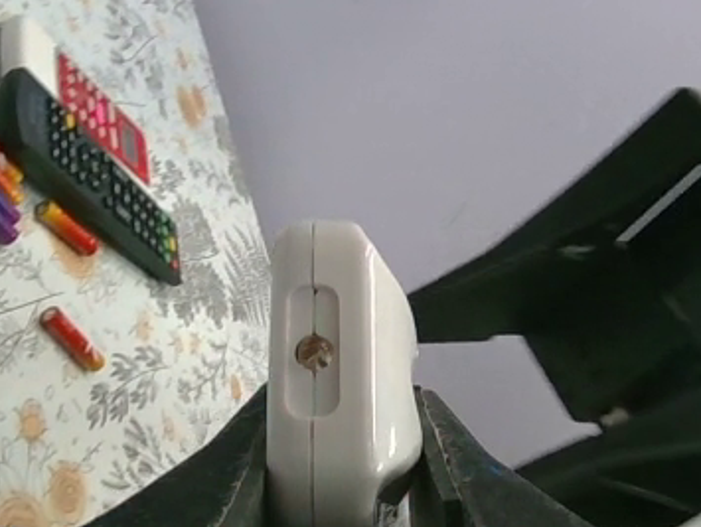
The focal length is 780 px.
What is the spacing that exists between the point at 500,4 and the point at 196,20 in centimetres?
30.3

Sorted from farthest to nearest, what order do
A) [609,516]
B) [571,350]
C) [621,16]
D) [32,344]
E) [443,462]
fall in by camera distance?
[621,16] → [32,344] → [571,350] → [609,516] → [443,462]

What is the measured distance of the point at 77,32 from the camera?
1.668ft

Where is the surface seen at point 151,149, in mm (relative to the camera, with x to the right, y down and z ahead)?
(-145, -83, 572)

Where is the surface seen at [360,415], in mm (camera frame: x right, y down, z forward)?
(1, 20, 100)

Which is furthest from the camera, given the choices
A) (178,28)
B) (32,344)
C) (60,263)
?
(178,28)

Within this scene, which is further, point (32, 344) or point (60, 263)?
point (60, 263)

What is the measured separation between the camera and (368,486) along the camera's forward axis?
0.097 m

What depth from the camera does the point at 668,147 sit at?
22.9 cm

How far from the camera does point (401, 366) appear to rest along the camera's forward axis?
11.2 cm

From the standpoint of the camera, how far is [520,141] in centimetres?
79.4

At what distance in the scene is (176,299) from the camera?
0.538m

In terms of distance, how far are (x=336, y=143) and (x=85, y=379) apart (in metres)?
0.480

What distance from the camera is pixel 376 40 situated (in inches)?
31.95

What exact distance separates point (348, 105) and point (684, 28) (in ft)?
1.113

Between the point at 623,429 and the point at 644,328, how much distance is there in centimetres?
5.1

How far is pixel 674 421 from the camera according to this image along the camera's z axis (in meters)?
0.197

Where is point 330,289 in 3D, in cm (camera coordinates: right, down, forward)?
(-0.3, 0.4, 10.8)

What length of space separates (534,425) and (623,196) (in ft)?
2.053

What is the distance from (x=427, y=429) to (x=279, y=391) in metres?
0.027

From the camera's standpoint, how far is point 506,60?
0.792 metres

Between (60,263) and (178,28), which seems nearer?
(60,263)
